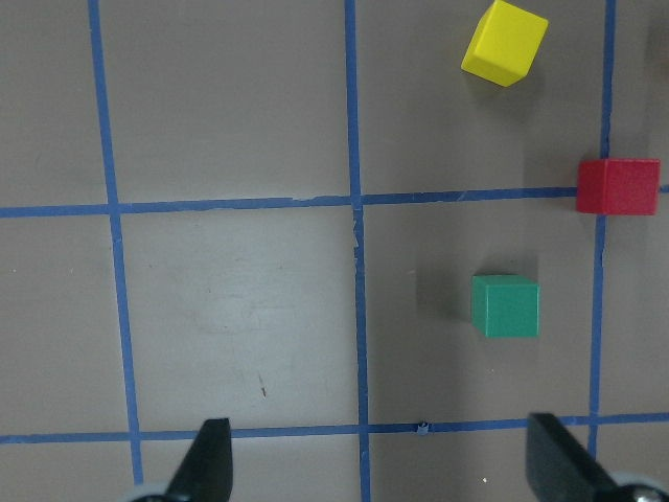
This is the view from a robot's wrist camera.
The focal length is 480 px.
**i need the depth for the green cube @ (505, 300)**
Approximately 0.438 metres.

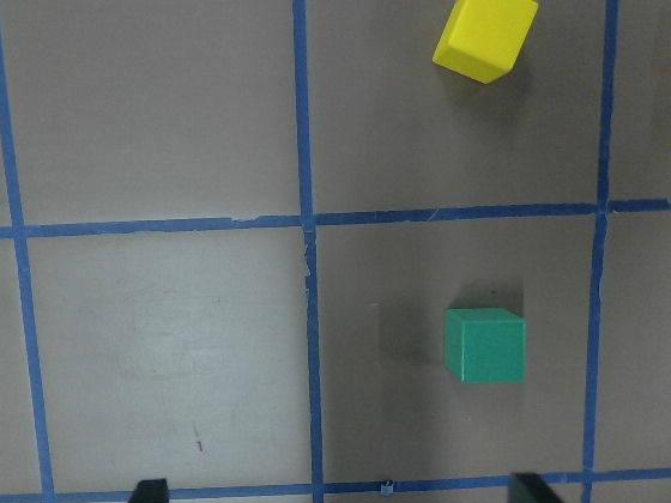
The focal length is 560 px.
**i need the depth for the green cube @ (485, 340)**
Approximately 0.424 metres.

